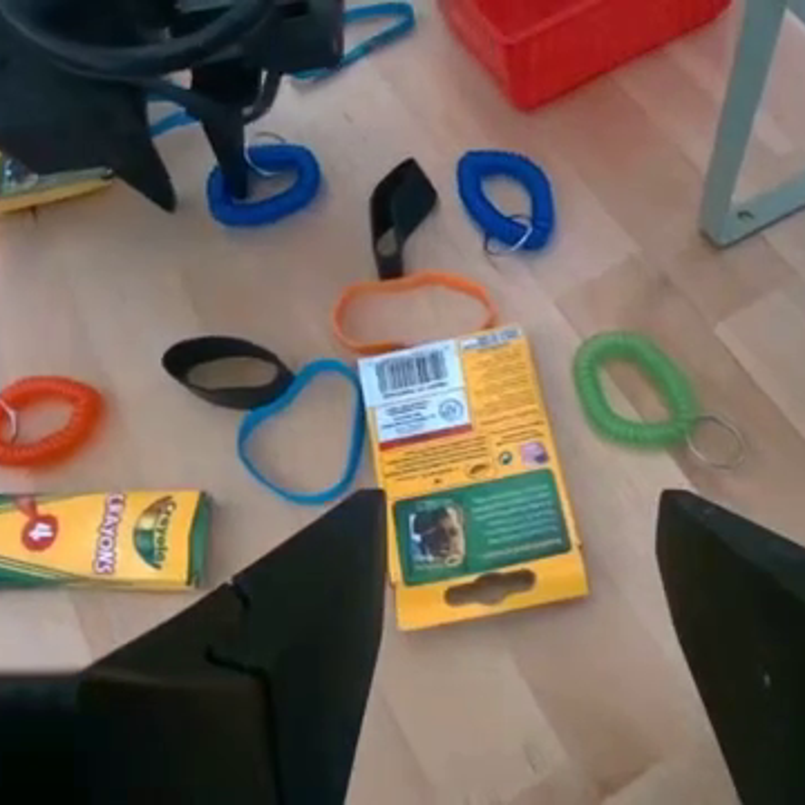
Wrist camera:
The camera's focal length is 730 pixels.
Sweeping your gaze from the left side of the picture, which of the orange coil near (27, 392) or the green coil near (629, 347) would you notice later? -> the green coil
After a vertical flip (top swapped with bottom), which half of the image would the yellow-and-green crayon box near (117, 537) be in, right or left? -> left
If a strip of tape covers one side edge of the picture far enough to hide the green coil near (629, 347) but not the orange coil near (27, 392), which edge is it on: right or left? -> right
